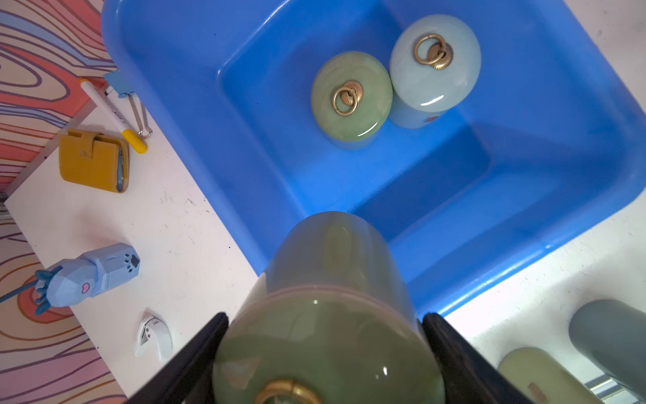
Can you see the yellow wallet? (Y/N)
Y
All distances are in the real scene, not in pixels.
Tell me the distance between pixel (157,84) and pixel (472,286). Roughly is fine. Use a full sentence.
The distance from pixel (157,84) to pixel (472,286) is 33 centimetres.
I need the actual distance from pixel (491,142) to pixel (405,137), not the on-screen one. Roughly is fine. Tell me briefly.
Straight-line distance, pixel (491,142) to pixel (405,137): 10 centimetres.
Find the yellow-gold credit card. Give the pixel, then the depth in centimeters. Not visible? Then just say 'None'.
None
